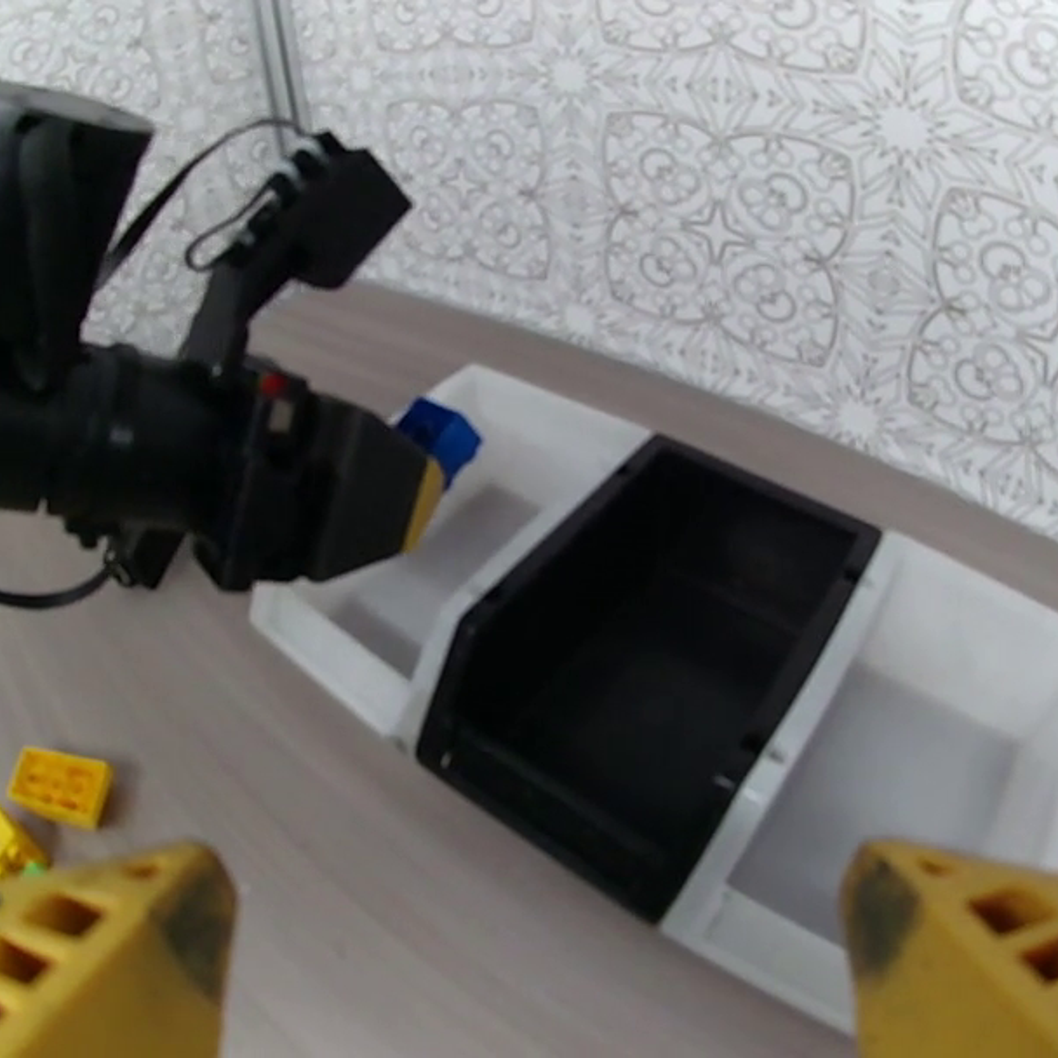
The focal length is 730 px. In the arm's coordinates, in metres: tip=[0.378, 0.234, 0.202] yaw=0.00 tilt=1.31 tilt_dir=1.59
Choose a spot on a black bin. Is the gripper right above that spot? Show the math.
Black bin: at (689, 575)
Where the gripper would land: (596, 1047)
Offset right in the image: about 0.059 m
Offset up in the image: about 0.230 m
Image right, in the arm's axes = (cos(yaw), sin(yaw)) = (cos(0.00), sin(0.00)) = (1.000, 0.000)
Image up, in the arm's axes = (-sin(yaw), cos(yaw)) = (0.000, 1.000)
Move = offset right * image right + offset up * image up = 0.059 * (1.000, 0.000) + 0.230 * (0.000, 1.000) = (0.059, 0.230) m
Goal = tip + move = (0.378, 0.234) + (0.059, 0.230) = (0.437, 0.464) m
Length of the move = sqrt(0.059^2 + 0.230^2) = 0.237 m
Lined up (within 0.02 m)? 0.237 >= 0.02, so no
